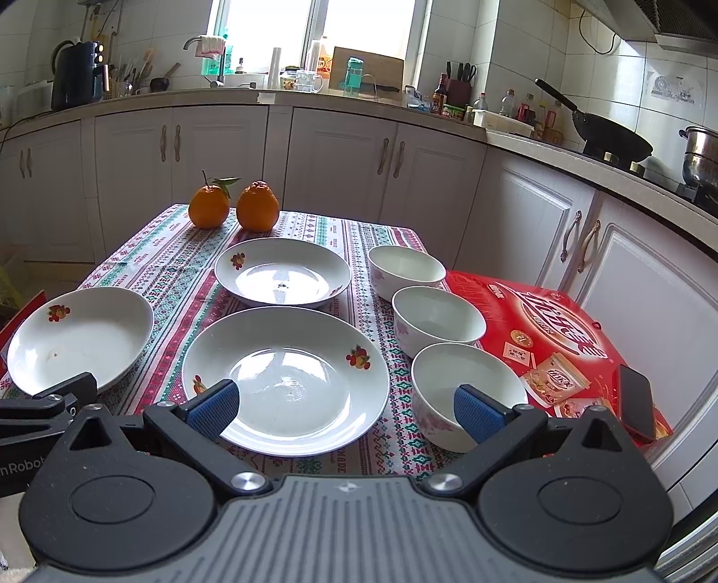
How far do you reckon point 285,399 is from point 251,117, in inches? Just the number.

41.0

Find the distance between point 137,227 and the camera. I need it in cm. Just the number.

113.0

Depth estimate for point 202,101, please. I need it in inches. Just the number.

35.1

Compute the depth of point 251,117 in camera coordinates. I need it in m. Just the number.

0.967

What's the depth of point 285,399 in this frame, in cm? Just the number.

27.4

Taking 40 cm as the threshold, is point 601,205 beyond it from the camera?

Yes

